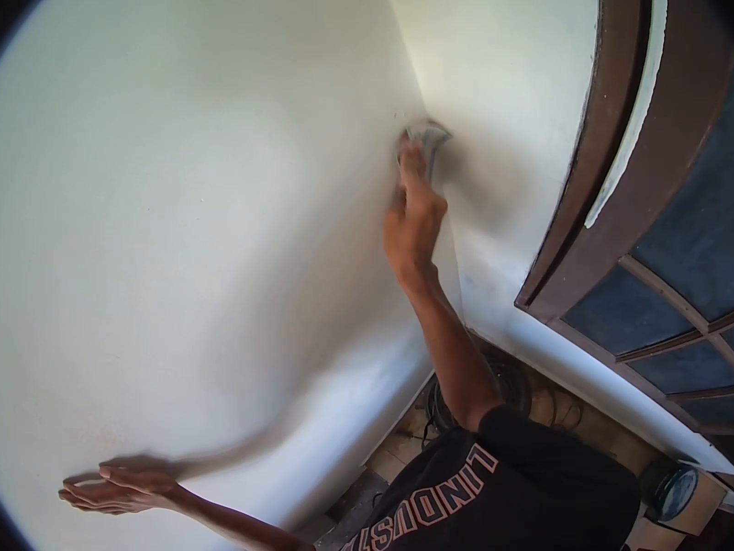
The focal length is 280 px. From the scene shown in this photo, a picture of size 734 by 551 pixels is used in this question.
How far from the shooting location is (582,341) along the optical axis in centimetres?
55.1

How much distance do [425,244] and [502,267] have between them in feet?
1.150

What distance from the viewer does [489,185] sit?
1.181 ft

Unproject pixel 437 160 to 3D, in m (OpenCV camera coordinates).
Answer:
(0.102, -0.169, 0.384)

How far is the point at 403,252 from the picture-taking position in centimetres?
31.3

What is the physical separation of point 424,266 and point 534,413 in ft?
4.447

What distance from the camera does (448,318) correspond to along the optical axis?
1.079 ft

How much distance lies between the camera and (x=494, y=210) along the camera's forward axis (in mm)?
410

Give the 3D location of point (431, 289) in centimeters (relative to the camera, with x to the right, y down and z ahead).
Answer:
(7.6, 1.6, 32.7)

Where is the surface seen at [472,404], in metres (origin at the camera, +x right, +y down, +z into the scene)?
(0.144, 0.176, 0.338)

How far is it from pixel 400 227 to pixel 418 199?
3.7cm

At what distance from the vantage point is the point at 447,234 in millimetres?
597

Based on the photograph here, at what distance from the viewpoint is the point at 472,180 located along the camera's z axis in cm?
37.6

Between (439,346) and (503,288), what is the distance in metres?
0.430

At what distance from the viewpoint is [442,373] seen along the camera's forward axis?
0.351 metres

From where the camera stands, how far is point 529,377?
123.1 cm
